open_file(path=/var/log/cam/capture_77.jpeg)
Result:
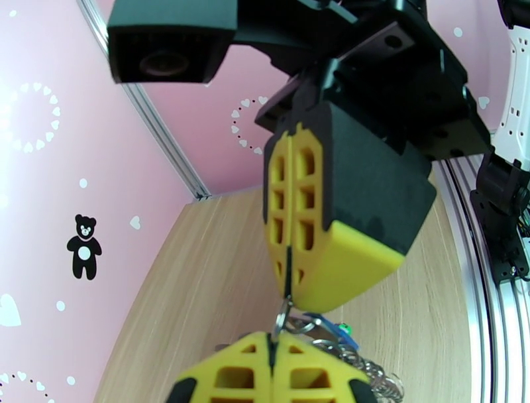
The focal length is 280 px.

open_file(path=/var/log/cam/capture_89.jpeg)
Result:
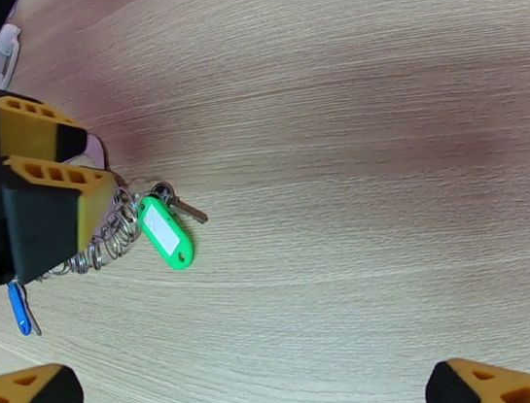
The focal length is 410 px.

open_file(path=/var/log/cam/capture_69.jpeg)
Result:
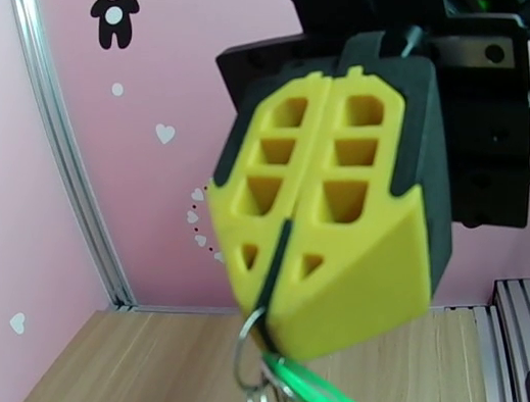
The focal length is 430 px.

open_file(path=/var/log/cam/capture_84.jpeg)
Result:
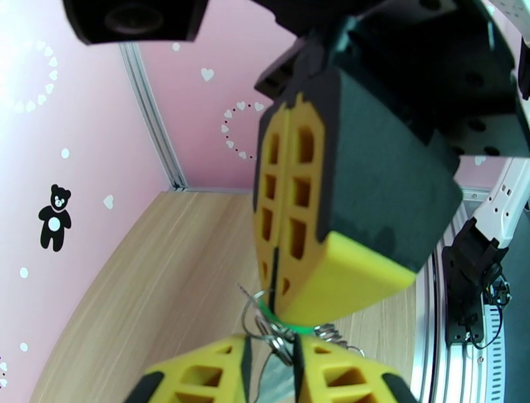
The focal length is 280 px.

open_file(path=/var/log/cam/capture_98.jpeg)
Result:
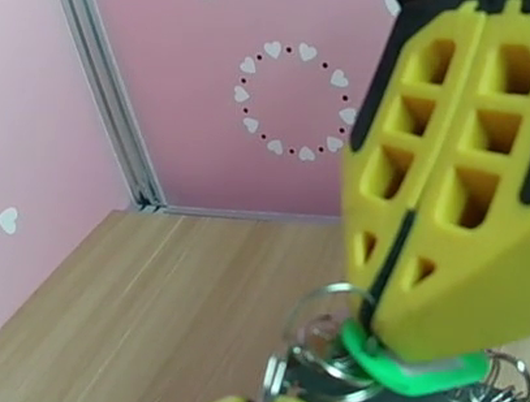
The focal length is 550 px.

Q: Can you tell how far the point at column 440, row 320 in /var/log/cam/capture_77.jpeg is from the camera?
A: 299 millimeters
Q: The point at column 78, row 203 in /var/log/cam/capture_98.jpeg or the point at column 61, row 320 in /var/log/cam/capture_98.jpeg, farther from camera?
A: The point at column 78, row 203 in /var/log/cam/capture_98.jpeg
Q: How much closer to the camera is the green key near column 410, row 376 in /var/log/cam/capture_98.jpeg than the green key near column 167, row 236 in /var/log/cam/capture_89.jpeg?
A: 124 millimeters
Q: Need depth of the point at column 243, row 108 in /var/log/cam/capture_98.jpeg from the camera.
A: 752 millimeters
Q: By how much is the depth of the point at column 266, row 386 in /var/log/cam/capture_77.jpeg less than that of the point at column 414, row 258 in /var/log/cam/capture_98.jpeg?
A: 29 millimeters
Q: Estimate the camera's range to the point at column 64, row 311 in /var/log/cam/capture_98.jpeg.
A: 657 millimeters
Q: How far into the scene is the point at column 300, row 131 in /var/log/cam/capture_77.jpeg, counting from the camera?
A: 99 millimeters
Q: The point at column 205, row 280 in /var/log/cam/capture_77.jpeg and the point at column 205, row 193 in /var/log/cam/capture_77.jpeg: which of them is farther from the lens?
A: The point at column 205, row 193 in /var/log/cam/capture_77.jpeg
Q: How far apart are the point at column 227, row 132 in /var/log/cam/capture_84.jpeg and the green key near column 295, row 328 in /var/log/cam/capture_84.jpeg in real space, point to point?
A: 685 millimeters
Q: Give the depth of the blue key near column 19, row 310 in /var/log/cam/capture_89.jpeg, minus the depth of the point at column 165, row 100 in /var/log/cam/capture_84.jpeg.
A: -409 millimeters
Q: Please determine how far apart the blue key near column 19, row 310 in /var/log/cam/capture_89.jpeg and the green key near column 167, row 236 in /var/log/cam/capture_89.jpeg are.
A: 188 millimeters
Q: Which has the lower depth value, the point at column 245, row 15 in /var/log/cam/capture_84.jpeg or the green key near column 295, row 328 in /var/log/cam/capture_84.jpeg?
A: The green key near column 295, row 328 in /var/log/cam/capture_84.jpeg
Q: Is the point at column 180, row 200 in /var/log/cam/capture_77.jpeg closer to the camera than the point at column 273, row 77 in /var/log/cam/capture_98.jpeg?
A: No
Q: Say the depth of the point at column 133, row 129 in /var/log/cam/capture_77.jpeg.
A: 701 millimeters
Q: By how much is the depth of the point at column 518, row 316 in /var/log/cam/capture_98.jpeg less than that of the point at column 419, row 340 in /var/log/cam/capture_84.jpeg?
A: 256 millimeters
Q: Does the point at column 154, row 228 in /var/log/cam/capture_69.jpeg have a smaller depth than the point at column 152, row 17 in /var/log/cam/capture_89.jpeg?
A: No
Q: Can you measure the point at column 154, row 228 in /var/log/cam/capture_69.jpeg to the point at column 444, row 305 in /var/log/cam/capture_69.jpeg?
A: 539 millimeters
